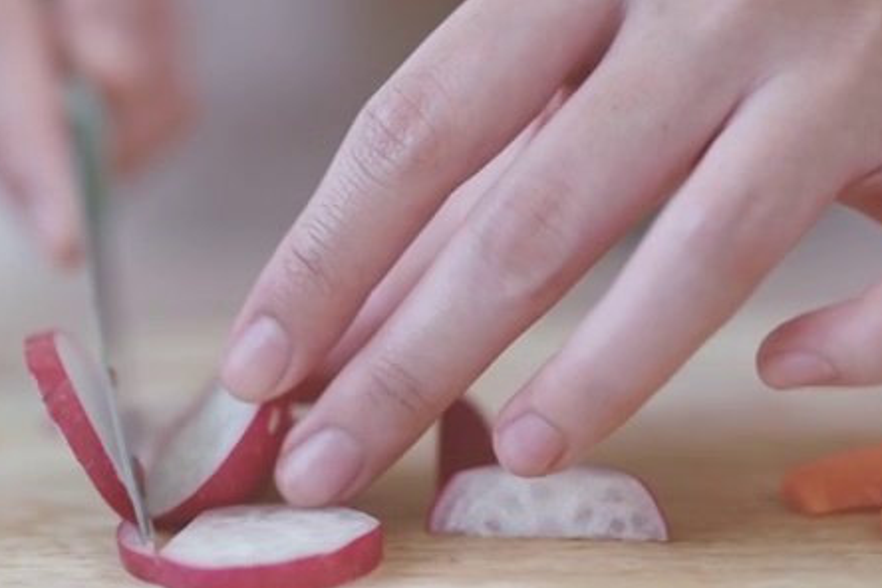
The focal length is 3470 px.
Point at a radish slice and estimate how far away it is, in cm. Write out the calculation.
Location: (255, 553)
Edges: (124, 561), (382, 545)
Size in the image = sqrt((382 - 124)^2 + (561 - 545)^2) = 258 px
Physical size ≈ 3.7 cm
Depth = focal length * physical size / size in the image = 3470 * 3.7 / 258 = 49.8 cm
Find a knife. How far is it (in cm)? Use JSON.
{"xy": [96, 263], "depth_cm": 57.1}
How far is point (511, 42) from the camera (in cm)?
49.2
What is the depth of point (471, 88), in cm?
49.2
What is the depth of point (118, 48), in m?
0.631
